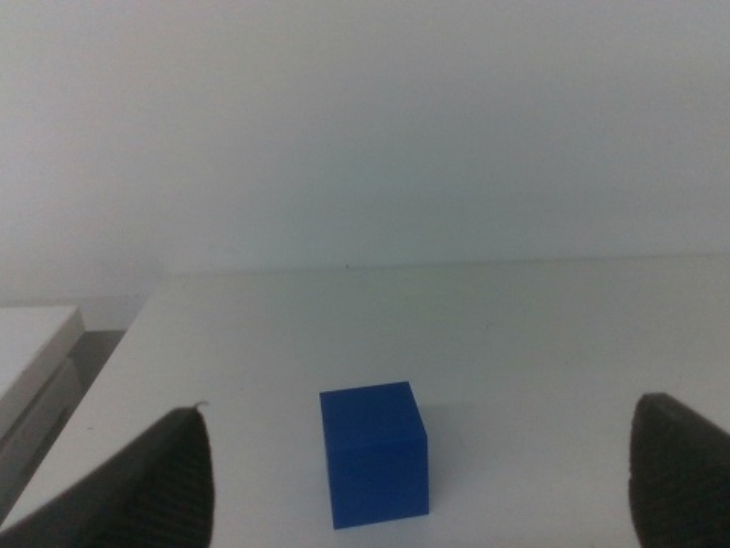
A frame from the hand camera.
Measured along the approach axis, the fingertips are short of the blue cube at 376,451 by 17.5 cm.
